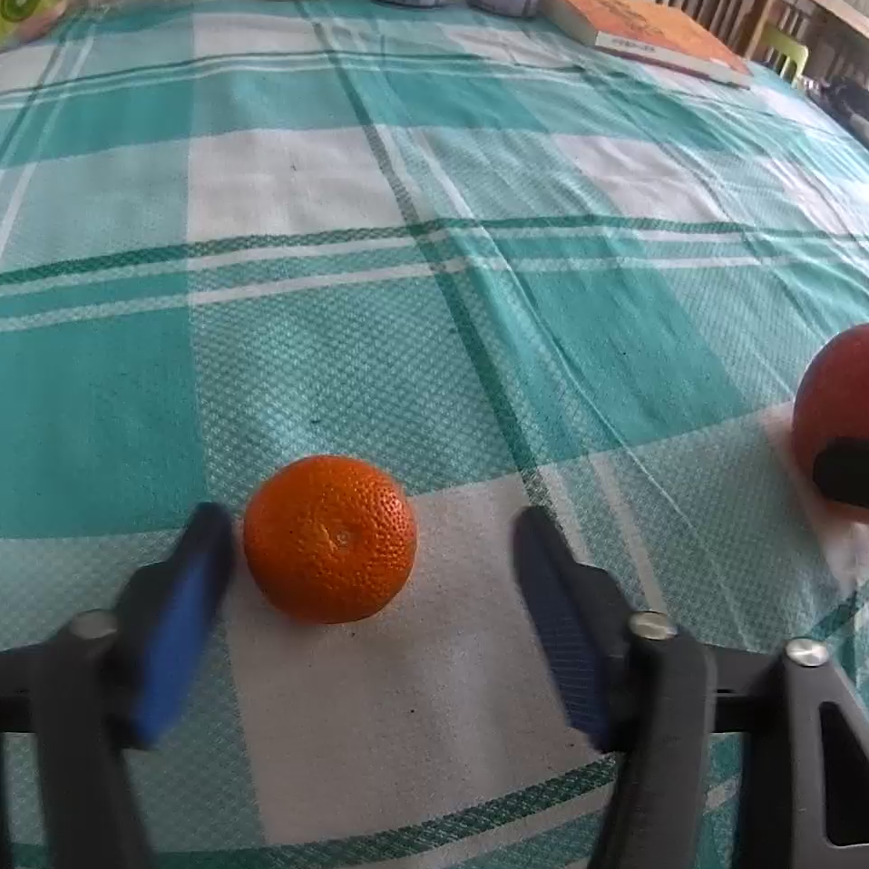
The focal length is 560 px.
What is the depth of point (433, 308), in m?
0.171
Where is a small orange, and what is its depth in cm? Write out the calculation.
Pixel: (328, 532)
Opposite edges: (243, 538), (415, 538)
Size in pixels = 415 − 243 = 172 px
True size ≈ 3.3 cm
Depth = focal length × true size / size in pixels = 560 × 3.3 / 172 = 10.7 cm
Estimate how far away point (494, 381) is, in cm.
15.8
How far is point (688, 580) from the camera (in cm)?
12.4
